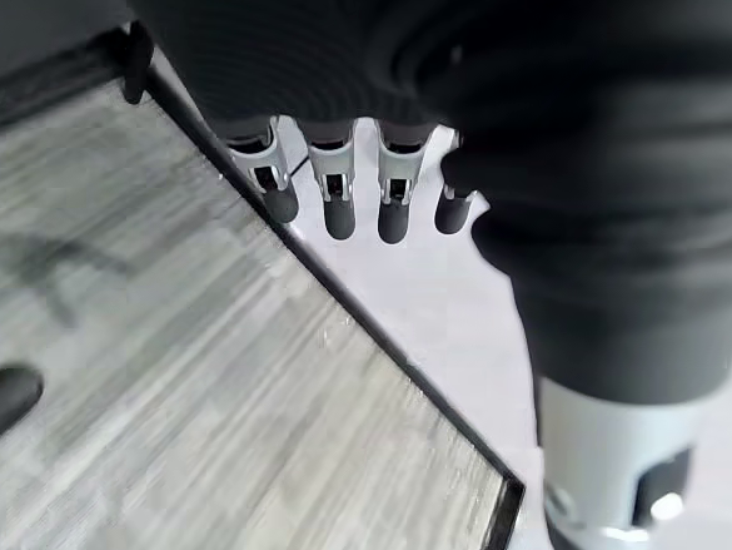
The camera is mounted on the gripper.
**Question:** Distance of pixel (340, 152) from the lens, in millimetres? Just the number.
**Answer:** 148

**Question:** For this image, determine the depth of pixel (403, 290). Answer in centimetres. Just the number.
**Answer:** 67.1

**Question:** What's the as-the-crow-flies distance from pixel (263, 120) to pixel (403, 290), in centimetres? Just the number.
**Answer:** 57.0

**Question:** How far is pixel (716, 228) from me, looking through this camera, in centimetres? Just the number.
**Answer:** 4.6

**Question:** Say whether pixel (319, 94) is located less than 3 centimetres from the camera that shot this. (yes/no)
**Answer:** no

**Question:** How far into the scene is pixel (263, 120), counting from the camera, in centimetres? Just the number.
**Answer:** 11.3

